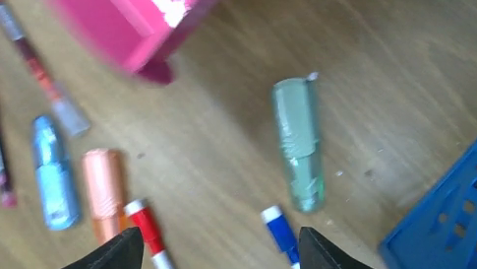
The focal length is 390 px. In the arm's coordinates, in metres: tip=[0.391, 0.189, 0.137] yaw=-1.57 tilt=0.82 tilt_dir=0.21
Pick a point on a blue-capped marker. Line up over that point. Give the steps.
Blue-capped marker: at (274, 220)
Spot straight below the gripper: (263, 201)
Error right in the image ≈ 0.009 m
Error up in the image ≈ -0.011 m
Image right, in the arm's axes = (cos(yaw), sin(yaw)) = (cos(-1.57), sin(-1.57)) = (0.001, -1.000)
Image up, in the arm's axes = (-sin(yaw), cos(yaw)) = (1.000, 0.001)
Move = error right × image right + error up × image up = 0.009 × (0.001, -1.000) + (-0.011) × (1.000, 0.001) = (-0.011, -0.009) m
Target = tip + move = (0.391, 0.189) + (-0.011, -0.009) = (0.380, 0.180) m
Length of the move = √((-0.011)² + (-0.009)²) = 0.014 m
Already lined up (within 0.02 m)? 0.014 < 0.02, so yes
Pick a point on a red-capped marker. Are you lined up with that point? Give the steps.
Red-capped marker: at (137, 210)
Spot straight below the gripper: (263, 201)
Error right in the image ≈ -0.090 m
Error up in the image ≈ -0.007 m
Image right, in the arm's axes = (cos(yaw), sin(yaw)) = (cos(-1.57), sin(-1.57)) = (0.001, -1.000)
Image up, in the arm's axes = (-sin(yaw), cos(yaw)) = (1.000, 0.001)
Move = error right × image right + error up × image up = -0.090 × (0.001, -1.000) + (-0.007) × (1.000, 0.001) = (-0.007, 0.090) m
Target = tip + move = (0.391, 0.189) + (-0.007, 0.090) = (0.384, 0.279) m
Length of the move = √((-0.007)² + 0.090²) = 0.090 m
Lined up (within 0.02 m)? 0.090 ≥ 0.02, so no
